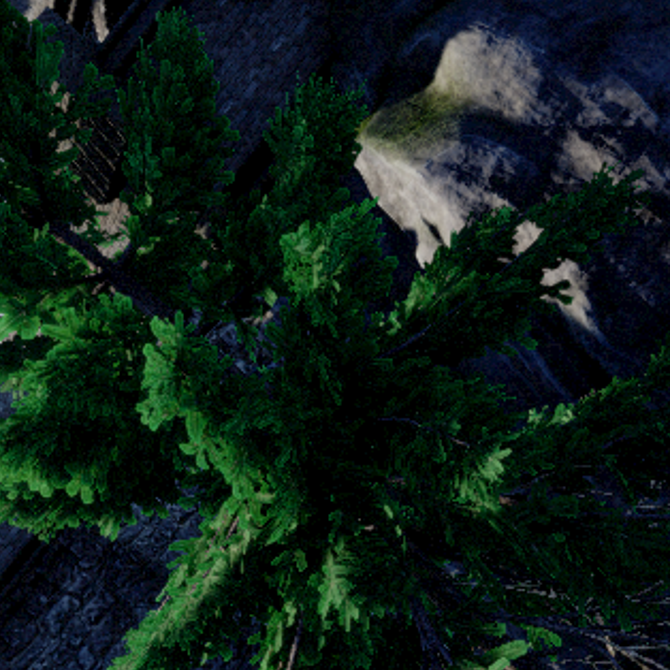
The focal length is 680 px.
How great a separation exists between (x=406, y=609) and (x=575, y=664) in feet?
17.0

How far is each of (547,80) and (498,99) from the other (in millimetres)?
494

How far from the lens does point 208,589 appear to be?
3340 millimetres

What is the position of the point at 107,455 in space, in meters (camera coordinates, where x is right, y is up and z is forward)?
(-1.46, -0.77, 4.14)

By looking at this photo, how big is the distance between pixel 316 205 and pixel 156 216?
1603mm

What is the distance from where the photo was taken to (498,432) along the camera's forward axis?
2.87 m

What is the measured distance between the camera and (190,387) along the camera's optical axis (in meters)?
2.87

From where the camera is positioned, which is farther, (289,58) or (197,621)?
(289,58)

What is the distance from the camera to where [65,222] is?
18.8ft

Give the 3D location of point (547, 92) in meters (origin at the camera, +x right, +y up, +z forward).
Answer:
(2.12, 2.43, 8.02)

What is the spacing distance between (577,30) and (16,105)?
19.6 ft

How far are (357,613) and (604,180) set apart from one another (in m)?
3.05

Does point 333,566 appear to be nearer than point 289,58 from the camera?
Yes

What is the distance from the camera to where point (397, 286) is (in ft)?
32.2

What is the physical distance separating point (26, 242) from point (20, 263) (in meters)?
0.15

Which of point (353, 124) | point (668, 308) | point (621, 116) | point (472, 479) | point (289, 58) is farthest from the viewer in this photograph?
point (289, 58)

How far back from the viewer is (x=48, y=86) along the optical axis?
4.88 metres

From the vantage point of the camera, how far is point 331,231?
270cm

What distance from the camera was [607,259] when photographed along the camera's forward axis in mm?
7422

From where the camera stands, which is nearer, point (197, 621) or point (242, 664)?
point (197, 621)

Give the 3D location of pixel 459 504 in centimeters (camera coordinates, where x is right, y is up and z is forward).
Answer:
(80, -115, 457)

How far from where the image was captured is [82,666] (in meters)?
16.1

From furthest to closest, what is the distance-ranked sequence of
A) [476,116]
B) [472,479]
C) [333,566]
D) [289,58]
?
[289,58] > [476,116] > [333,566] > [472,479]
